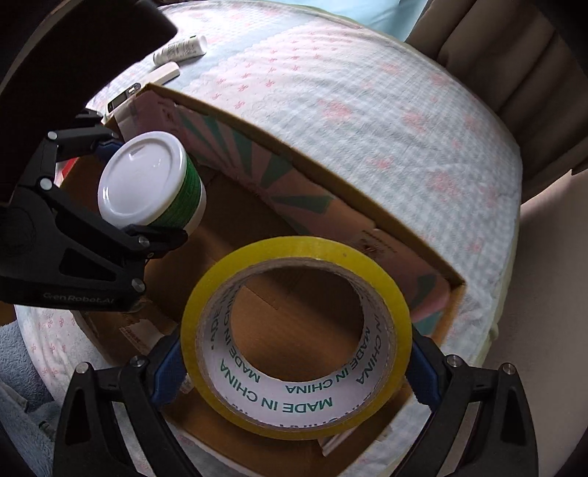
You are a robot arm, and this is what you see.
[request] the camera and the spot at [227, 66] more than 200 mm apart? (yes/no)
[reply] Yes.
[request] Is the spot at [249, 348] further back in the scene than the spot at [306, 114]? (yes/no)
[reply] No.
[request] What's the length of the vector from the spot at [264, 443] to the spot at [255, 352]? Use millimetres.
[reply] The direct distance between the spot at [264, 443] and the spot at [255, 352] works out to 90 mm.
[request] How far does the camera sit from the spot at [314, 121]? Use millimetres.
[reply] The z-distance from the camera to the spot at [314, 121] is 244 mm.
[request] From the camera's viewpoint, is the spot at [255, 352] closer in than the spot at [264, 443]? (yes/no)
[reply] No.
